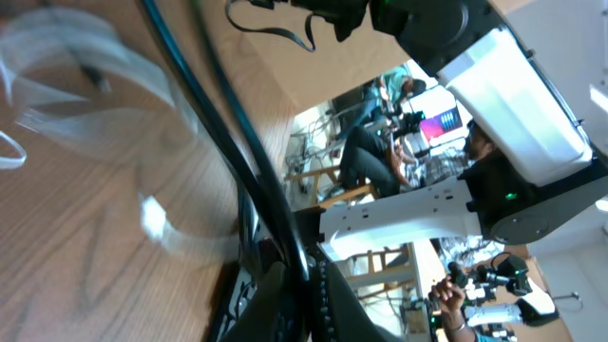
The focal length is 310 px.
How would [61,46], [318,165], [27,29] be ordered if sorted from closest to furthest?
[27,29] < [61,46] < [318,165]

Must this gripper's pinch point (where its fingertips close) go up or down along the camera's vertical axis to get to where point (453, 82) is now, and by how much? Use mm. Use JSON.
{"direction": "up", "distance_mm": 103}

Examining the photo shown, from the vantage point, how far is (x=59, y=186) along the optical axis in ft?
1.049

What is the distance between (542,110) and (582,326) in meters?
5.302

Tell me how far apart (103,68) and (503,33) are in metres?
0.458

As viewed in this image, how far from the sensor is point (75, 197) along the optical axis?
33.0 cm

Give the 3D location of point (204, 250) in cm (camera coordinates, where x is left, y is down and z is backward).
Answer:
(15.1, 11.7, -46.0)

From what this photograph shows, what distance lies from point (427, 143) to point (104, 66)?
2.521 m

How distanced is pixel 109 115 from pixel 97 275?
20.0cm

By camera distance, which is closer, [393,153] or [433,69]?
[433,69]

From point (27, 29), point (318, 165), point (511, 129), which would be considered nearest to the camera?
point (511, 129)

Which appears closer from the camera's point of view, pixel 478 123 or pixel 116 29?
pixel 478 123

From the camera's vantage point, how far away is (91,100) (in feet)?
1.254

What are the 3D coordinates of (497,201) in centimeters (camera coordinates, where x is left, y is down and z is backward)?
(-21.0, 3.3, -33.7)

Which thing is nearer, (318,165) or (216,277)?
(216,277)

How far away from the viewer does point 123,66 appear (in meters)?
0.441

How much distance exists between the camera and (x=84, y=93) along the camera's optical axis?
0.377 meters

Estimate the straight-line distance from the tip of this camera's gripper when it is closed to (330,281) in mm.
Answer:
18

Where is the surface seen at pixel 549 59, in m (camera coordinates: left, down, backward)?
(-2.541, -1.173, -3.188)

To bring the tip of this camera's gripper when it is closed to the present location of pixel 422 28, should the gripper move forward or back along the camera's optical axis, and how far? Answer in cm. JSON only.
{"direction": "forward", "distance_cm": 11.1}

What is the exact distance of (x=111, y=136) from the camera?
39.0 centimetres

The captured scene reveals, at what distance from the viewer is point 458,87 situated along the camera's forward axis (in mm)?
241

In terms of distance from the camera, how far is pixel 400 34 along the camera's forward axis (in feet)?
0.696

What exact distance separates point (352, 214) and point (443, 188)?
119 mm

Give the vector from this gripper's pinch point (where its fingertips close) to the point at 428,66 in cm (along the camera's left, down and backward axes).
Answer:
(-9.2, -11.2, -13.4)

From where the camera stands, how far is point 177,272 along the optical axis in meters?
0.408

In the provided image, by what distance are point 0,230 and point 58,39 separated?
0.778 feet
